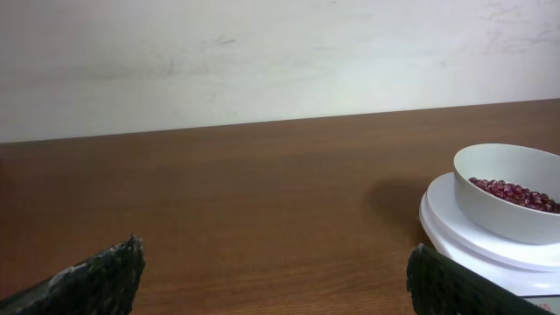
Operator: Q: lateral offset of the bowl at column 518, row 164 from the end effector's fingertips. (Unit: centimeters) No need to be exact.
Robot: right: 27
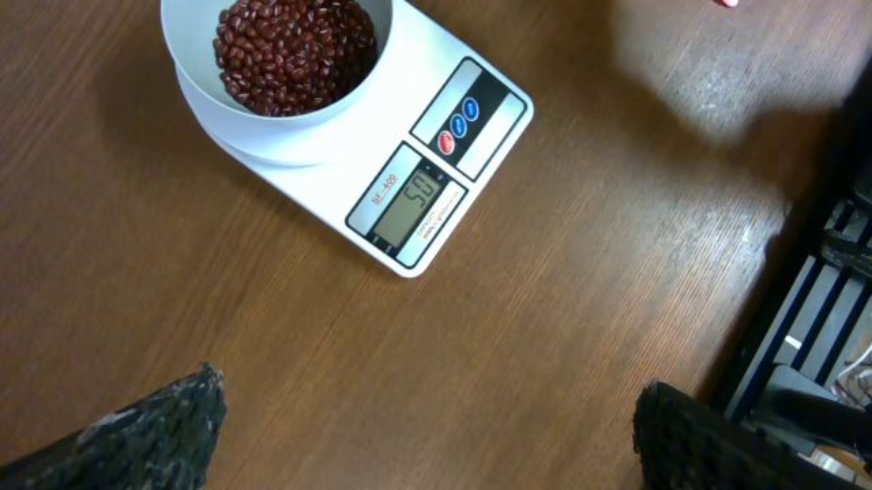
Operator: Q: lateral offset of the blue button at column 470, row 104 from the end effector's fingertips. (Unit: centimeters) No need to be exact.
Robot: right: 2
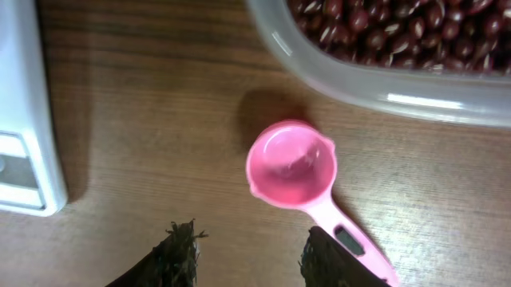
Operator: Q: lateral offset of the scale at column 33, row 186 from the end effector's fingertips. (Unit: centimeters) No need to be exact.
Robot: left: 14
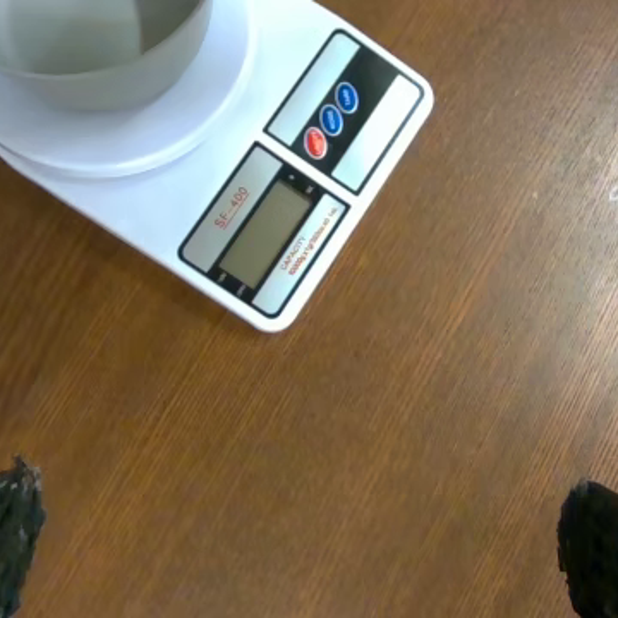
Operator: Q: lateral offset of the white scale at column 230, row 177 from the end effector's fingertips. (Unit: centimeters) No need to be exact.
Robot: left: 4
